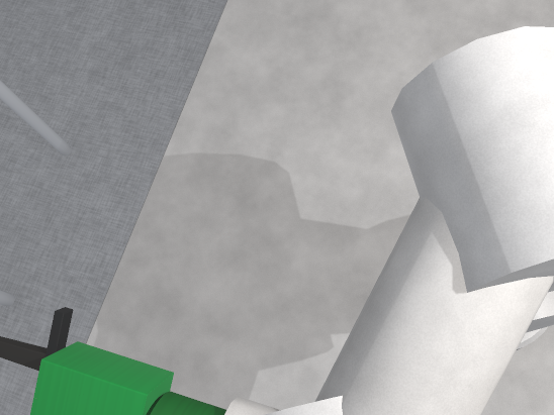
the spot at (548, 84) depth value ... 26.9 centimeters
spatial distance the spot at (375, 26) to the spot at (491, 160) ... 48.6 centimeters
depth of the spot at (477, 54) ... 27.9 centimeters
